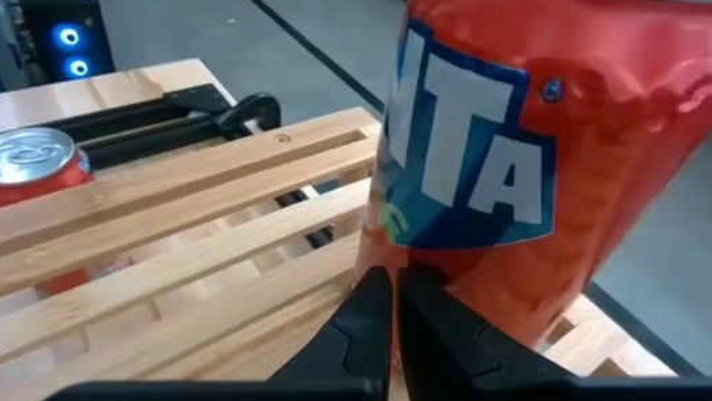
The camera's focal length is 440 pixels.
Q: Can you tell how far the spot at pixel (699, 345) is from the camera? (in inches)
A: 53.4 in.
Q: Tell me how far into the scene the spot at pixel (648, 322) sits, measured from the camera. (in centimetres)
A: 140.6 cm.
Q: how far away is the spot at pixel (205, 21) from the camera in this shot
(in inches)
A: 108.0 in.
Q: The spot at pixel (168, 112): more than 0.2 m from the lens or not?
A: Yep.
